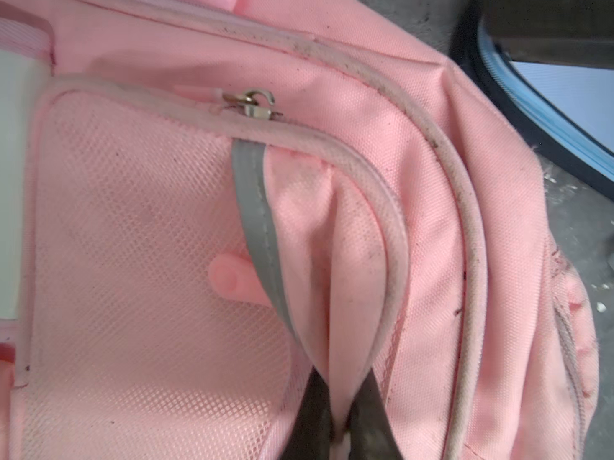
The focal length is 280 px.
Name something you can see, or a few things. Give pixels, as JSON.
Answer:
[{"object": "bag", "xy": [201, 234]}]

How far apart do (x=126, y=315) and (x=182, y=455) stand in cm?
5.0

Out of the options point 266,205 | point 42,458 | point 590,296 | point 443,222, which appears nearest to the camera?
point 266,205

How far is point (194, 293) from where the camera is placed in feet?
0.324

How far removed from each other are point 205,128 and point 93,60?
70 mm

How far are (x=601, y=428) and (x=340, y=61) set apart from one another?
0.345 metres

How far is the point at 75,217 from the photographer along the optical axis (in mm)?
104

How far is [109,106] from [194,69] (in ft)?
0.098

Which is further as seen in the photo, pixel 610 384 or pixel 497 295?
pixel 610 384

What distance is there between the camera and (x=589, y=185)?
7.89 inches

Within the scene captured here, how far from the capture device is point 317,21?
11.6 cm

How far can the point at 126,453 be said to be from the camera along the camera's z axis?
0.378 ft

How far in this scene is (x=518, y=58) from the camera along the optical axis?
0.153 meters

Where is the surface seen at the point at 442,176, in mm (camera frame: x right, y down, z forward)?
(50, -18, 96)

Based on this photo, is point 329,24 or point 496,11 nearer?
point 329,24

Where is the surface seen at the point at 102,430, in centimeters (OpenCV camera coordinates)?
(-7.4, 6.9, 11.8)

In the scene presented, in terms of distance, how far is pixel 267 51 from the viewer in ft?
0.333

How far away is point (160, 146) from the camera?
85 millimetres
